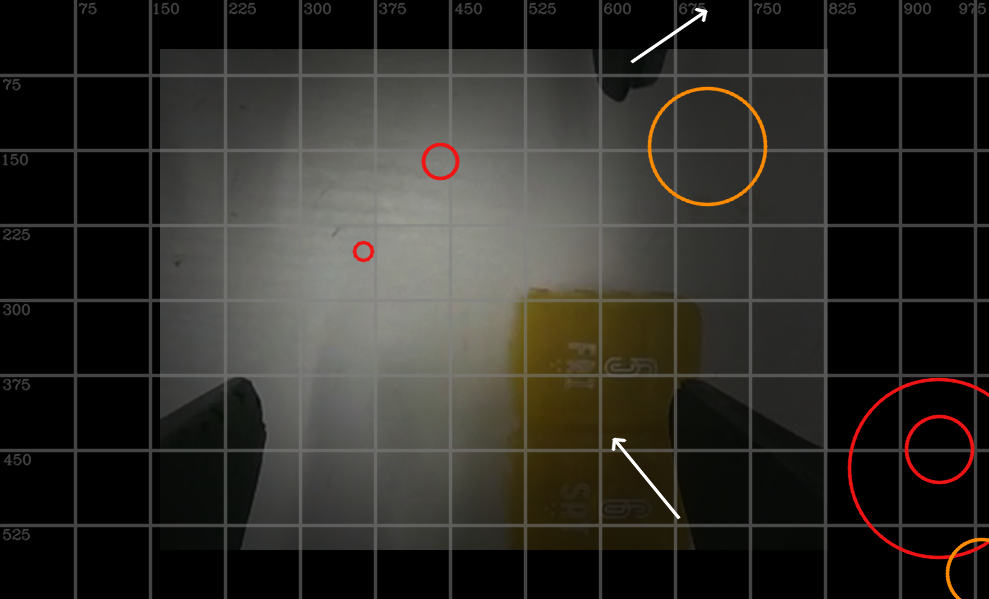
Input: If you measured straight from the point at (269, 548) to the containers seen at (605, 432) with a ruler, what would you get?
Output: 83 millimetres.
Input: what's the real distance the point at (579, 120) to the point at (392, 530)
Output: 107 millimetres.
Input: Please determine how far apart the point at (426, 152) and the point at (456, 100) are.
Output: 14 millimetres.
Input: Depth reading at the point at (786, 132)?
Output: 194 millimetres.
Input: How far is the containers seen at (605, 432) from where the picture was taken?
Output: 166 millimetres.
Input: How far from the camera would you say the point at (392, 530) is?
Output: 184 millimetres.
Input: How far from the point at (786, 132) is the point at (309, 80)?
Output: 115 millimetres.
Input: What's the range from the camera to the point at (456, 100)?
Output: 183 millimetres.
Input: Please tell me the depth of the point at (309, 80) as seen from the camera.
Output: 178 millimetres.
